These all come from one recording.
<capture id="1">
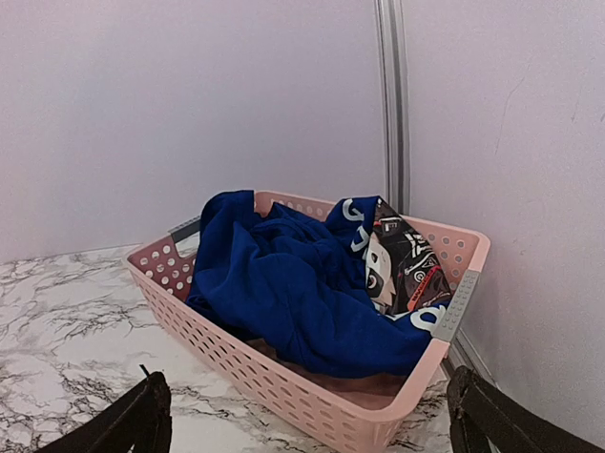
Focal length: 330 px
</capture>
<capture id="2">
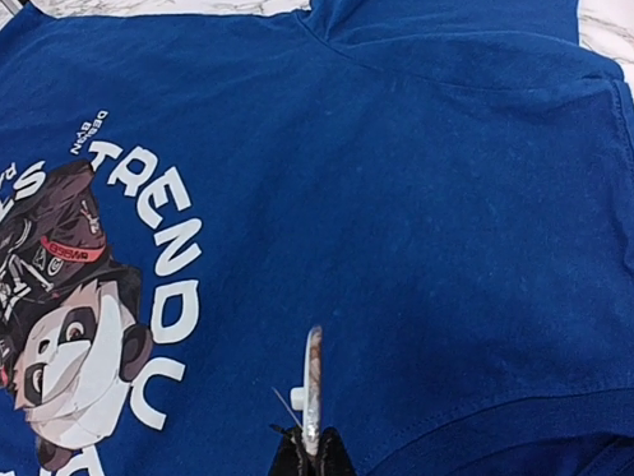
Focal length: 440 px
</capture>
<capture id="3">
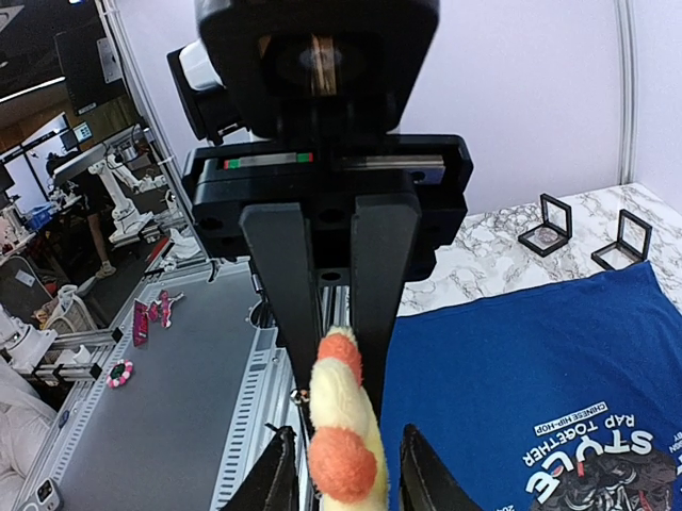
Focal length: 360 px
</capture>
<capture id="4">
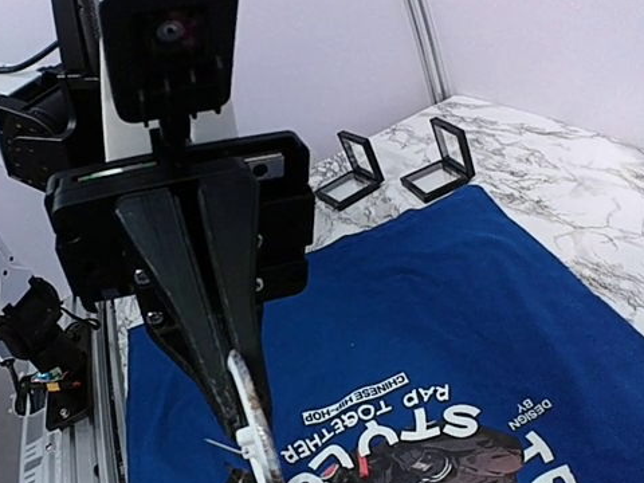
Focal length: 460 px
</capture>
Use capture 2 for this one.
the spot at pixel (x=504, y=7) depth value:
22.4 centimetres
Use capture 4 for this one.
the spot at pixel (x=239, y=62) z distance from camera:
68.0 centimetres
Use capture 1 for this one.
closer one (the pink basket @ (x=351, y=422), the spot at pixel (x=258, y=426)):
The pink basket @ (x=351, y=422)
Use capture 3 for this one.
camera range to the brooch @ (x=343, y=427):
6.4 centimetres
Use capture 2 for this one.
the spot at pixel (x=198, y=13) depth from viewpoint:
29.0 centimetres
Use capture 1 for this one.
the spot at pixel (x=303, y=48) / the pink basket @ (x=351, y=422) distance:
43.9 centimetres
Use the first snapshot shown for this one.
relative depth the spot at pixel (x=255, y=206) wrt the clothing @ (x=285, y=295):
18.3 centimetres
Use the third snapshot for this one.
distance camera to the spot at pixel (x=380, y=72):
6.0 centimetres
